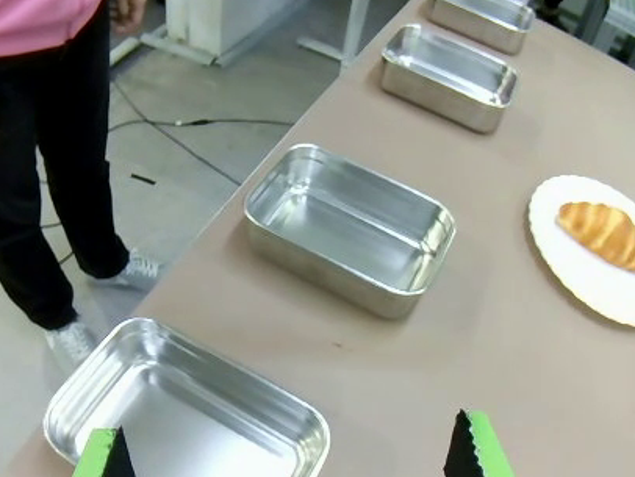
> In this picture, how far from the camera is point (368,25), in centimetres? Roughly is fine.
The depth is 272 centimetres.
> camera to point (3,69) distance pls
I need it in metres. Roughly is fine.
Roughly 0.70 metres from the viewpoint.
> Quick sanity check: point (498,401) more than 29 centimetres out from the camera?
Yes
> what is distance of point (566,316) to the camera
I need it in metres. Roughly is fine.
It's roughly 0.56 metres from the lens.
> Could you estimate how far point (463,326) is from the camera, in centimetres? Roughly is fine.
Point (463,326) sits about 53 centimetres away.
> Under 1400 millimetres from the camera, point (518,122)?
Yes
